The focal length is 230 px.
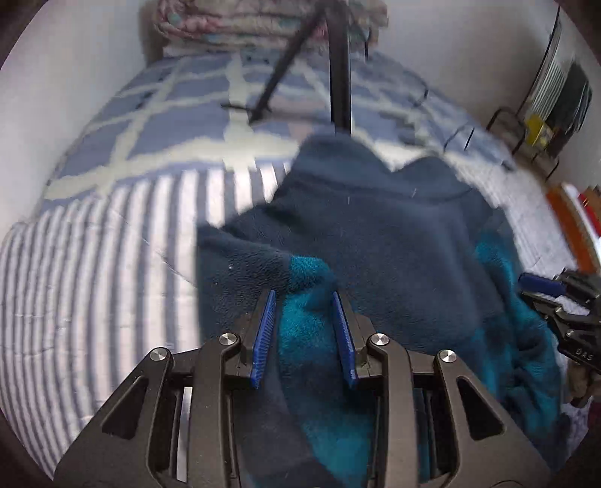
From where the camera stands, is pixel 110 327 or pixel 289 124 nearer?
pixel 110 327

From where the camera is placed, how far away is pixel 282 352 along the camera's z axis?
0.330 feet

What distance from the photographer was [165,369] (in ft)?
0.189

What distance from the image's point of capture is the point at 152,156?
0.627ft

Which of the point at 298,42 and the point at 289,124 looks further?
the point at 289,124

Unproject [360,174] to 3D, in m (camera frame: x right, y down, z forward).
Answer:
(0.047, -0.050, 0.173)

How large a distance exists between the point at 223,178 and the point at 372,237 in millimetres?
128

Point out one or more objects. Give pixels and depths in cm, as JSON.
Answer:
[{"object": "large fleece garment", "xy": [375, 233], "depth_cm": 13.9}, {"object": "black tripod", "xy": [337, 64], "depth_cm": 16.4}]

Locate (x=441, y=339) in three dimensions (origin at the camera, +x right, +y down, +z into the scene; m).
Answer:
(0.078, 0.056, 0.104)

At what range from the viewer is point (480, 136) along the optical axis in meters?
0.401

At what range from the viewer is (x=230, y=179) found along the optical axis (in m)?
0.185

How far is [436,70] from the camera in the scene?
3.160ft

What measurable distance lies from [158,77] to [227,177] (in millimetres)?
422

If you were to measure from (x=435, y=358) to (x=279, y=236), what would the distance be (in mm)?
108

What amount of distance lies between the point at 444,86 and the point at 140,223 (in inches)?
67.18

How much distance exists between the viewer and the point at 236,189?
178 mm

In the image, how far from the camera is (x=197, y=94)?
11.44 inches

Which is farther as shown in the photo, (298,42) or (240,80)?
(240,80)
